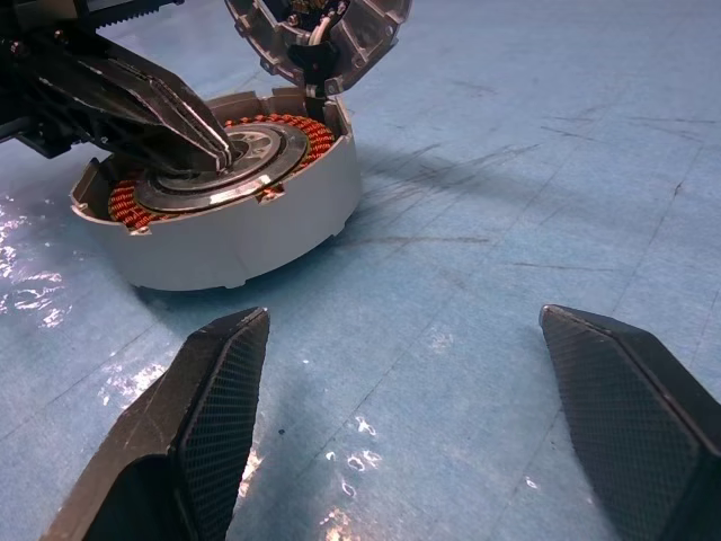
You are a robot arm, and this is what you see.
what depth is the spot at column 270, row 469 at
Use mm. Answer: about 101mm
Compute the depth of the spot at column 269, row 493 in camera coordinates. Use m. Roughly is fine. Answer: about 0.10m
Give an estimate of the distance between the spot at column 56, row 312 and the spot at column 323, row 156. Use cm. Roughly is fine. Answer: about 11cm
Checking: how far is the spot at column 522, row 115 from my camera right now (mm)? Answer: about 198mm
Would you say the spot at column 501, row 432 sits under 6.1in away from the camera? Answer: yes
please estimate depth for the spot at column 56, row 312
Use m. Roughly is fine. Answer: about 0.15m
